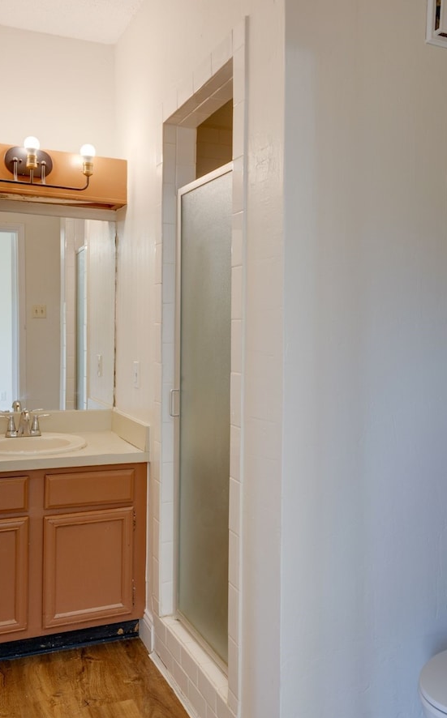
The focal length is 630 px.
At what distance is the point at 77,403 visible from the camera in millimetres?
3087

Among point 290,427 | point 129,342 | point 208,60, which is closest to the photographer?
point 290,427

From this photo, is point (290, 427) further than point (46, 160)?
No

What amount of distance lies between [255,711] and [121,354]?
1772 mm

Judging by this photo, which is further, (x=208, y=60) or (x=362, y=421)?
(x=208, y=60)

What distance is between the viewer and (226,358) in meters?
2.09

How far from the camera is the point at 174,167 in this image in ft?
8.28

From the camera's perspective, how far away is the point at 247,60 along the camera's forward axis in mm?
1787

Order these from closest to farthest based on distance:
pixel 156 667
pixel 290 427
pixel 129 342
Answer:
pixel 290 427 → pixel 156 667 → pixel 129 342

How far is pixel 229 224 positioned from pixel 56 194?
1.18 metres

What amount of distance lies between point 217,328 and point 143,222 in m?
0.85

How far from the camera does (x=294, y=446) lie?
1.62 meters

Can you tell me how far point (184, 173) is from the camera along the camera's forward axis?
254cm

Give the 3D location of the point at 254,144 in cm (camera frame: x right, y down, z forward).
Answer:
(8, -59, 175)

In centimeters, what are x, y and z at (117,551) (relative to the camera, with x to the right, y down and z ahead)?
(-46, 83, 270)

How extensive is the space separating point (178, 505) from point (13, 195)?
1584 mm

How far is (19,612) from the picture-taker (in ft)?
8.30

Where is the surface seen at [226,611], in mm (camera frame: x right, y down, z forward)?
(11, 841, 2073)

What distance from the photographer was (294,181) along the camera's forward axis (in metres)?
1.62

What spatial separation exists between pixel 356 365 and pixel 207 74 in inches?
42.4

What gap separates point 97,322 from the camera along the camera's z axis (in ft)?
10.3

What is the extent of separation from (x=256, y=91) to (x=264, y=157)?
0.20 metres

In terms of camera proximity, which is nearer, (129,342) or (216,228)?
(216,228)
